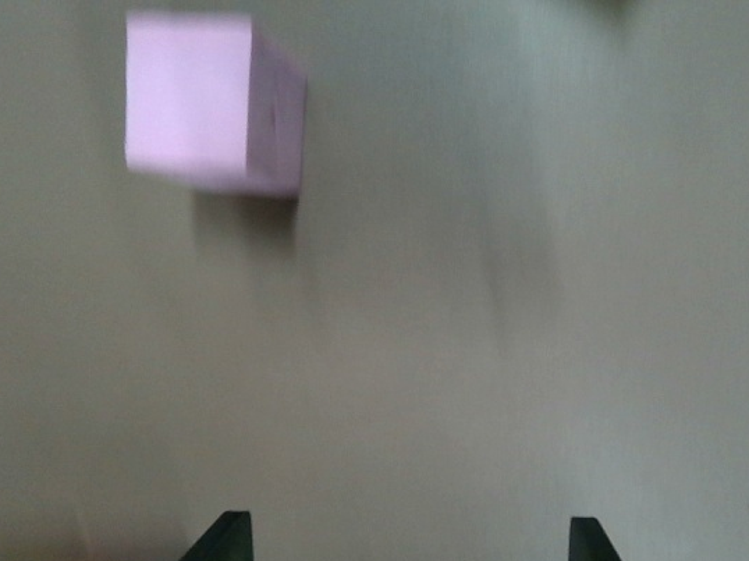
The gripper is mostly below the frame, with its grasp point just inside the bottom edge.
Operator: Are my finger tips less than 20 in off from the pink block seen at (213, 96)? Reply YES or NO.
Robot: YES
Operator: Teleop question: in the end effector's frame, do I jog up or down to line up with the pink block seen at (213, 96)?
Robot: up
